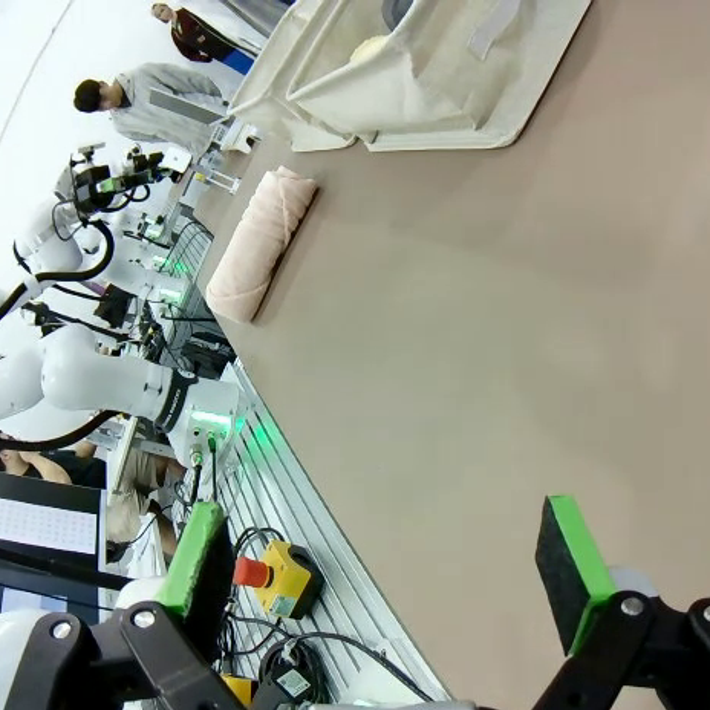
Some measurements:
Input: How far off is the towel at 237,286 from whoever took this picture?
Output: Maybe 0.710m.
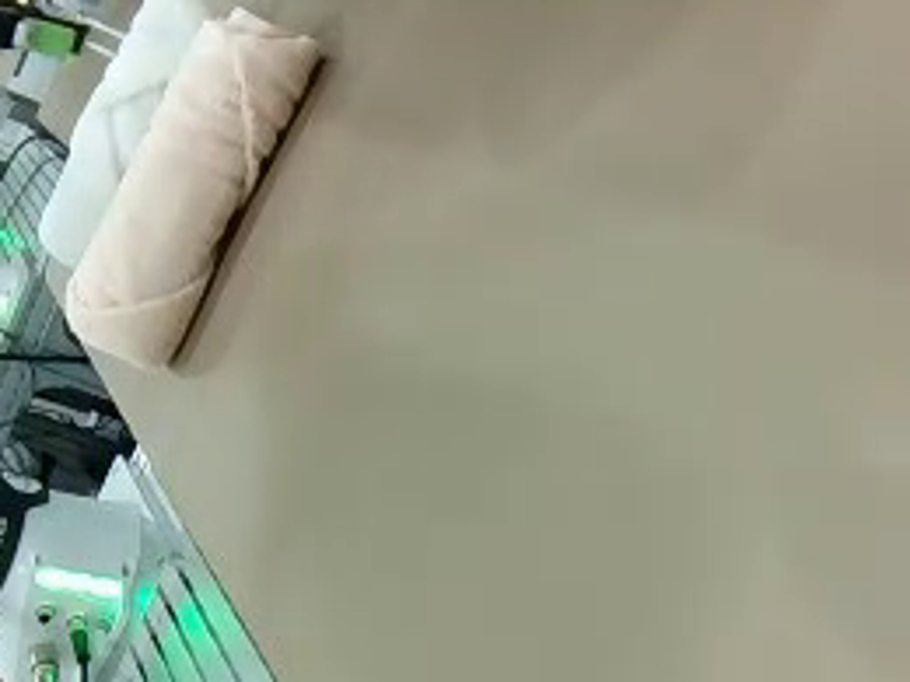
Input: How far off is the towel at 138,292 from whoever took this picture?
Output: Maybe 0.711m.
